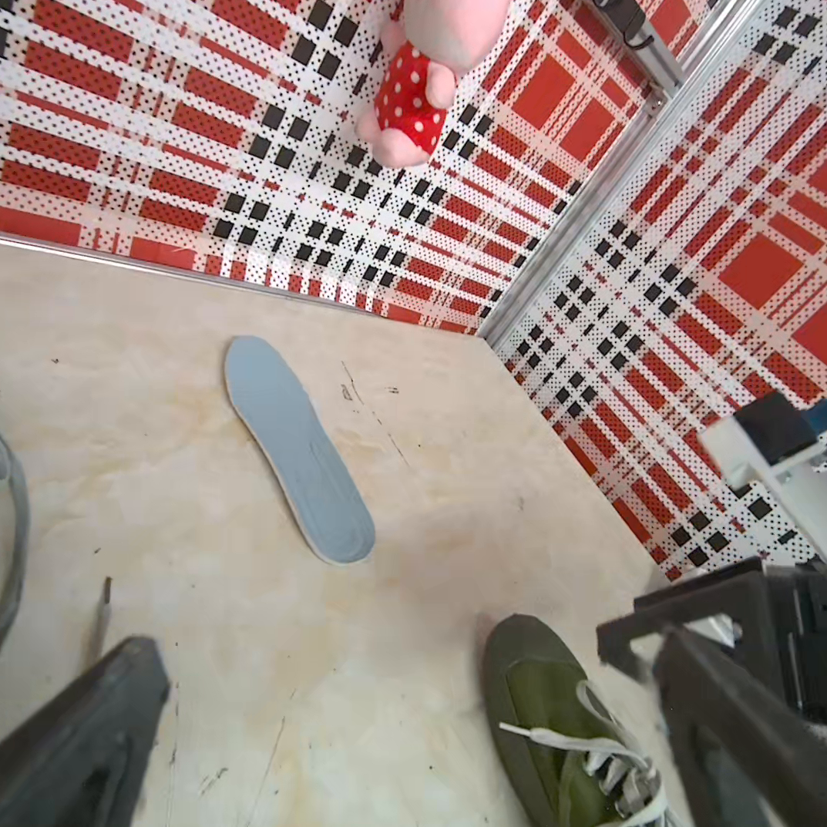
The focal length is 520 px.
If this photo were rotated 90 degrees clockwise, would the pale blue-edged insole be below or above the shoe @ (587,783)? above
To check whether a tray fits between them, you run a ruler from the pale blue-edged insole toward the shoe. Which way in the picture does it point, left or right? right
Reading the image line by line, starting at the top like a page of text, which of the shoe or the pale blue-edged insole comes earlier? the pale blue-edged insole
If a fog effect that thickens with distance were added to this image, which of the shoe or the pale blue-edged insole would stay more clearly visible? the shoe
